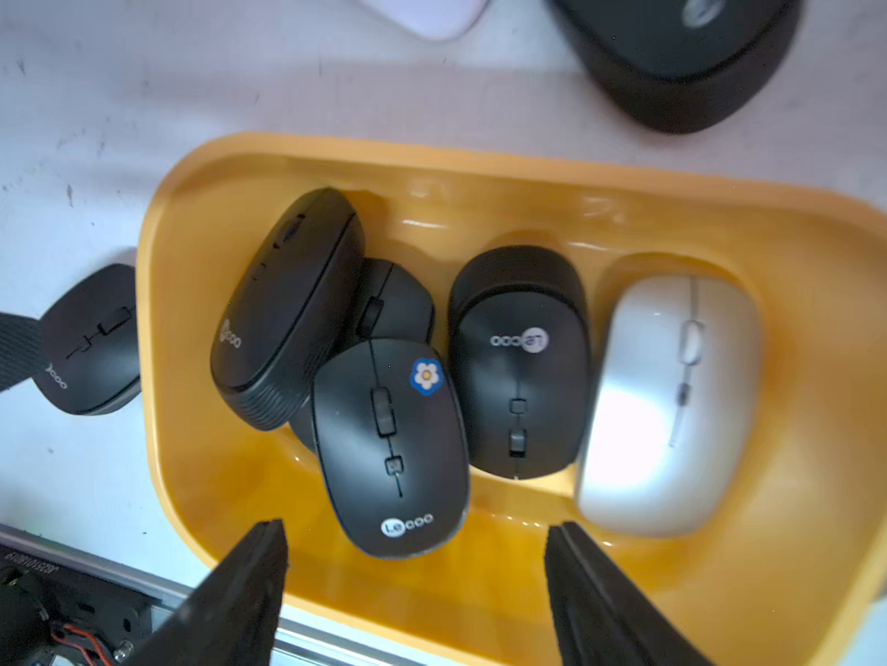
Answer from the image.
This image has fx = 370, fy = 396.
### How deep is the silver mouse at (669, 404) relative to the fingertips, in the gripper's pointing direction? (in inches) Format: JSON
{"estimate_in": 2.2}

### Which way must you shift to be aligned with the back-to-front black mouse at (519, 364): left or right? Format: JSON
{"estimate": "right"}

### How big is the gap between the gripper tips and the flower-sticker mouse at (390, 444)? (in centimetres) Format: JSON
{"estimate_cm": 5.2}

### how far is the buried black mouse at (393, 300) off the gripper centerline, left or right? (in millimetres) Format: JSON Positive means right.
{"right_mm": -15}

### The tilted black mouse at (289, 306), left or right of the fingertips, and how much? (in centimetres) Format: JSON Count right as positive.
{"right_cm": -5.3}

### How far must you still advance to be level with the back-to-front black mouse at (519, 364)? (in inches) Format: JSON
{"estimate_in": 2.6}

